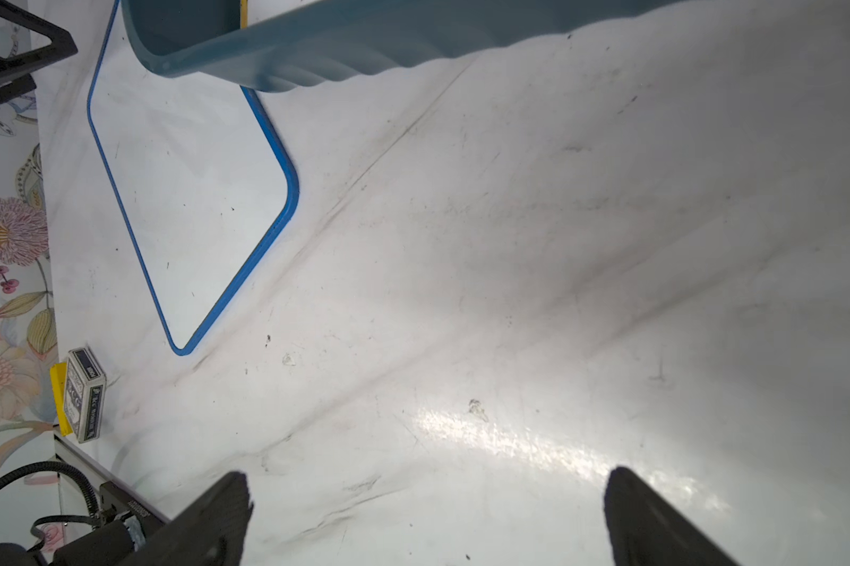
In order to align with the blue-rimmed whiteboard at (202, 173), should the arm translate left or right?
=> Left
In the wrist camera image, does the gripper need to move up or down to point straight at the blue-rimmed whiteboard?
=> Up
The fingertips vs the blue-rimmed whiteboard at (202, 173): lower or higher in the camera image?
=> Lower
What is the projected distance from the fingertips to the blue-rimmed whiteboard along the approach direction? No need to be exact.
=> Around 24 cm
